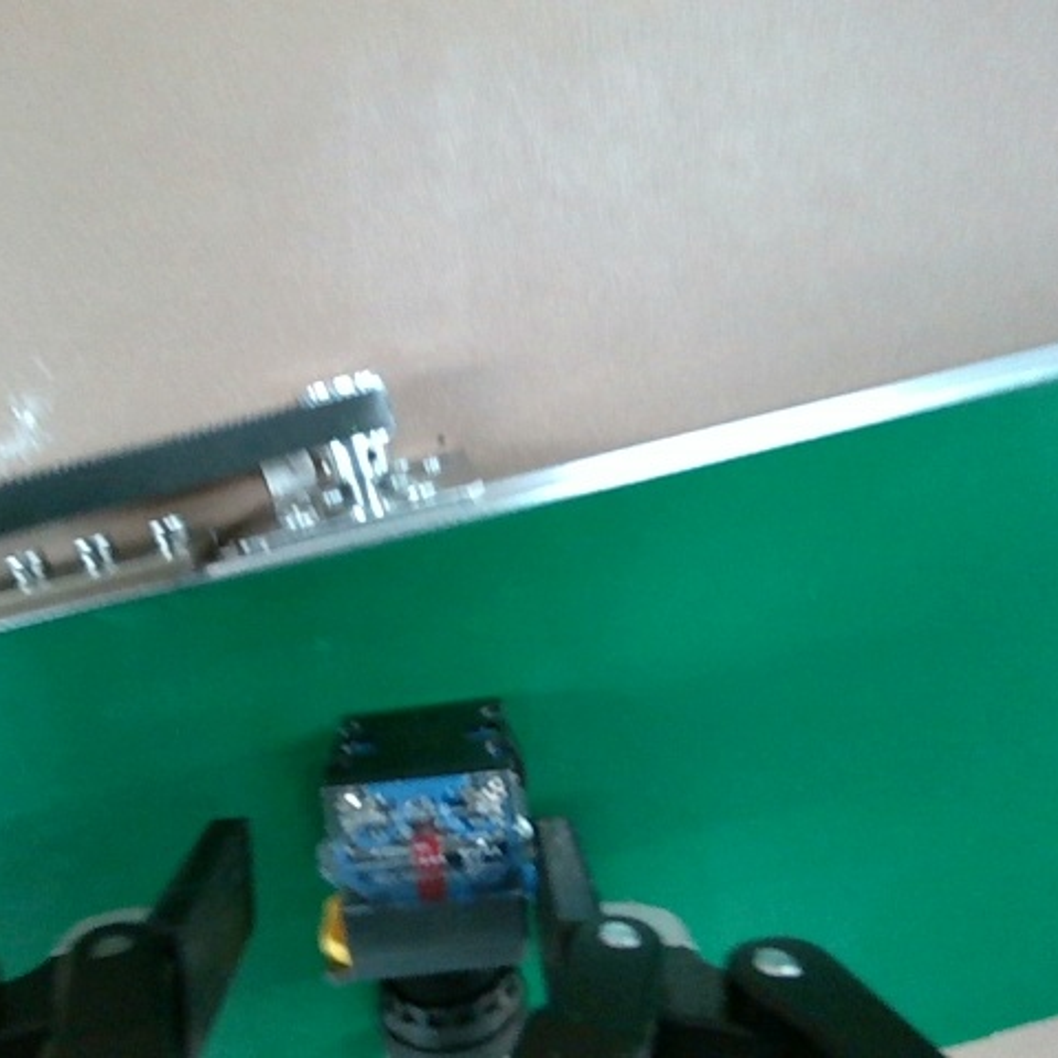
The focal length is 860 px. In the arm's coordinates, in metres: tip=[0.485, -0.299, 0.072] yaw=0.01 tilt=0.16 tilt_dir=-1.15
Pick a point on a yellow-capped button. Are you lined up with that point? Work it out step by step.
Yellow-capped button: at (336, 931)
Where the gripper would land: (391, 861)
Gap right in the image ≈ -0.010 m
Gap up in the image ≈ -0.004 m
Image right, in the arm's axes = (cos(yaw), sin(yaw)) = (cos(0.01), sin(0.01)) = (1.000, 0.010)
Image up, in the arm's axes = (-sin(yaw), cos(yaw)) = (-0.010, 1.000)
Move = gap right × image right + gap up × image up = -0.010 × (1.000, 0.010) + (-0.004) × (-0.010, 1.000) = (-0.010, -0.004) m
Goal = tip + move = (0.485, -0.299) + (-0.010, -0.004) = (0.475, -0.303) m
Distance to move = √((-0.010)² + (-0.004)²) = 0.011 m
Lined up (within 0.02 m)? 0.011 < 0.02, so yes
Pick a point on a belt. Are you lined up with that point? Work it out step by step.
Belt: at (790, 708)
Where the gripper would land: (391, 861)
Gap right in the image ≈ 0.081 m
Gap up in the image ≈ 0.024 m
Image right, in the arm's axes = (cos(yaw), sin(yaw)) = (cos(0.01), sin(0.01)) = (1.000, 0.010)
Image up, in the arm's axes = (-sin(yaw), cos(yaw)) = (-0.010, 1.000)
Move = gap right × image right + gap up × image up = 0.081 × (1.000, 0.010) + 0.024 × (-0.010, 1.000) = (0.081, 0.025) m
Goal = tip + move = (0.485, -0.299) + (0.081, 0.025) = (0.566, -0.274) m
Distance to move = √(0.081² + 0.025²) = 0.085 m
Lined up (within 0.02 m)? 0.085 ≥ 0.02, so no
